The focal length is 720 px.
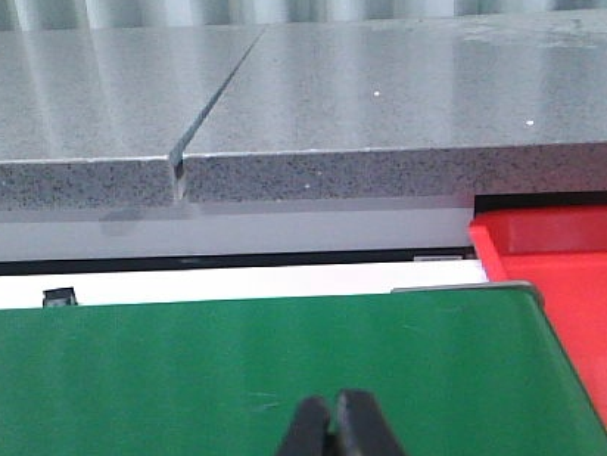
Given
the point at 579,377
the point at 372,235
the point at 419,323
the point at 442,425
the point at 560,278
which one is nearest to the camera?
the point at 442,425

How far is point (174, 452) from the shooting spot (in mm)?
281

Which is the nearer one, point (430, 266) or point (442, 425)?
point (442, 425)

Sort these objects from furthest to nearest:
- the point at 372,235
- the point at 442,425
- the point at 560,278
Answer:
the point at 372,235 > the point at 560,278 > the point at 442,425

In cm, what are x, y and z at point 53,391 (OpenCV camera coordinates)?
(-11.0, 7.2, 32.3)

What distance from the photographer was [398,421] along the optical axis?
0.29 m

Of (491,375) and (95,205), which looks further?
(95,205)

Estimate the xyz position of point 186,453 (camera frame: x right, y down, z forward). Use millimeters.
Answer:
(-45, 87, 280)

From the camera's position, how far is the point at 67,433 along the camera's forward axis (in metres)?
0.30

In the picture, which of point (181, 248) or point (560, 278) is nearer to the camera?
point (560, 278)

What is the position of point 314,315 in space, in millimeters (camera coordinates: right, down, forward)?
(6, 44, 366)

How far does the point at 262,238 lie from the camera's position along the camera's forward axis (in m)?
0.57

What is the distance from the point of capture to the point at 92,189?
1.768 ft

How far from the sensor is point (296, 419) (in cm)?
10.2

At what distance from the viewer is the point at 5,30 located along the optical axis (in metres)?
1.14

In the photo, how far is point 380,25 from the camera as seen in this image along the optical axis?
3.296 feet

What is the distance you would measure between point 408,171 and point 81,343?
0.27 meters

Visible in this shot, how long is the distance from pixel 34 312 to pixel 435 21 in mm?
773

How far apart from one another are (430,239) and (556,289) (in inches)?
4.07

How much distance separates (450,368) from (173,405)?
121 millimetres

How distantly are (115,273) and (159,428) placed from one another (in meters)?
0.30

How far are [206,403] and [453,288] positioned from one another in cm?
14.7

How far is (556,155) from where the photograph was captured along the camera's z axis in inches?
20.20
